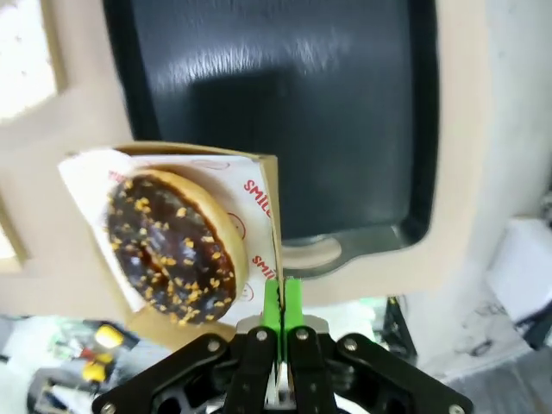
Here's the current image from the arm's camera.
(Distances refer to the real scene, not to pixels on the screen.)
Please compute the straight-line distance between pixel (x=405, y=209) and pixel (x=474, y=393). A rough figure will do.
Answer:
315 centimeters
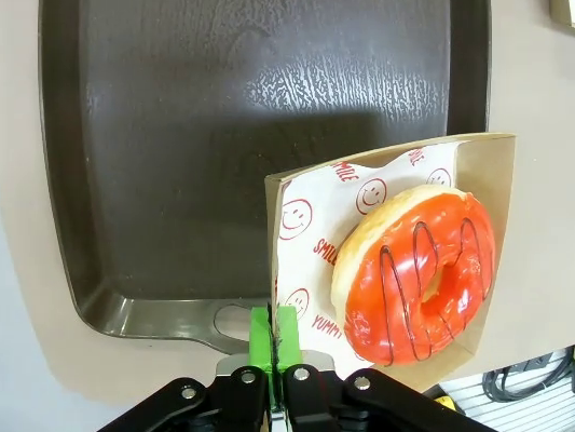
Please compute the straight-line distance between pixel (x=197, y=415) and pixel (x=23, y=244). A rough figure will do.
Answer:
25 centimeters
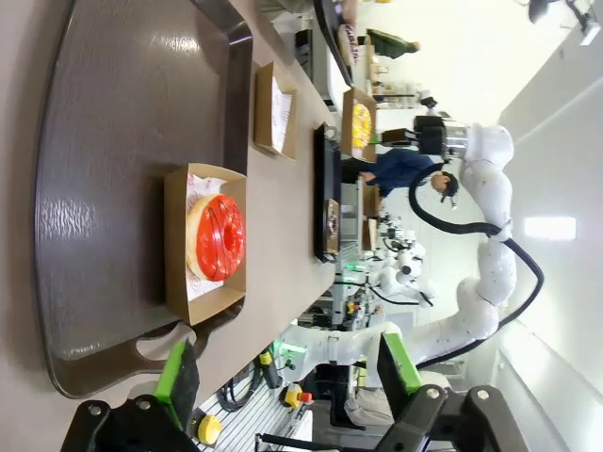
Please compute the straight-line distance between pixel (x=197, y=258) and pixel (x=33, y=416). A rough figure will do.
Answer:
21 centimeters
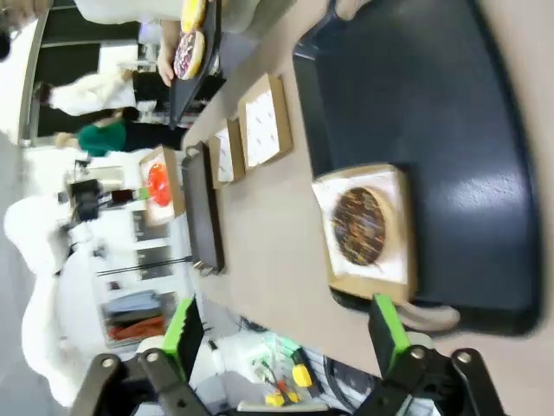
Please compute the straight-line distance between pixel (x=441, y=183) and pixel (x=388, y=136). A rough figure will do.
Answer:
8 centimeters
